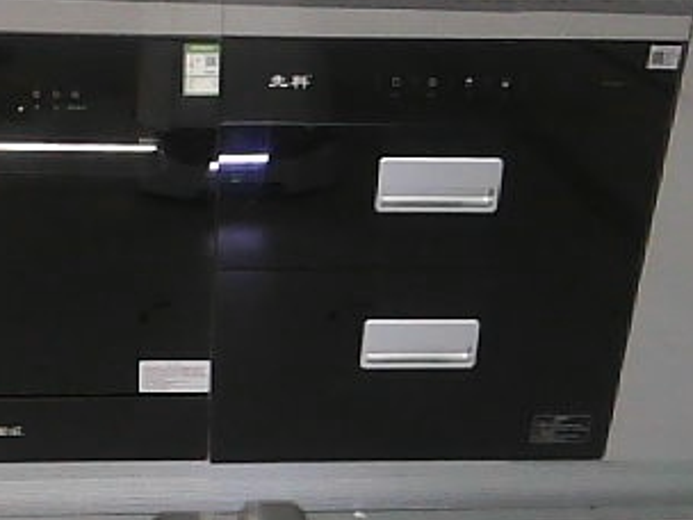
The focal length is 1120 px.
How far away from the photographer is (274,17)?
1390 mm

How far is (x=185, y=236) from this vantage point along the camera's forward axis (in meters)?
1.484

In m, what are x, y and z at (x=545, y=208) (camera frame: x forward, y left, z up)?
(1.566, -0.266, 0.068)

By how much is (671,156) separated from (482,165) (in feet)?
0.849

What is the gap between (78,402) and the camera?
155.3 centimetres

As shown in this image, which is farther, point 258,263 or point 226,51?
point 258,263

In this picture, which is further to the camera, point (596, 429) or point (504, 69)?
point (596, 429)

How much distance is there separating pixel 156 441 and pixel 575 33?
2.594 feet

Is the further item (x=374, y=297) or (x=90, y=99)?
(x=374, y=297)

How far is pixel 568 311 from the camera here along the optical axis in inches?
64.76

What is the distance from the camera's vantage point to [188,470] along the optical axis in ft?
5.368

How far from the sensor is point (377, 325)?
159.8cm

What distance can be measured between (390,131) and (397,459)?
508 millimetres

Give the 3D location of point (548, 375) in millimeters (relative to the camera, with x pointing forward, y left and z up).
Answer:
(1681, -290, -168)

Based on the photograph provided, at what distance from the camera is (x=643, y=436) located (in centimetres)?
175.5

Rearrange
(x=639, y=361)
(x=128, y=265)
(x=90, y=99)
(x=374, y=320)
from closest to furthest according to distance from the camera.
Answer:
(x=90, y=99) < (x=128, y=265) < (x=374, y=320) < (x=639, y=361)

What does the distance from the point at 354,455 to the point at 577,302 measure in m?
0.388

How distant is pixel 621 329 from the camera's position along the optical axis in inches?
65.83

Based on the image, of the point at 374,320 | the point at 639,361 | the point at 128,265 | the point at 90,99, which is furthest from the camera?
the point at 639,361

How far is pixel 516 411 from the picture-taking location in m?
1.699

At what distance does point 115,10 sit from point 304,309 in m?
0.483

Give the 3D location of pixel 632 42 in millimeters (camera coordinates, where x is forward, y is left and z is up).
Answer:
(1485, -355, 272)

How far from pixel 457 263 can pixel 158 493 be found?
551 millimetres
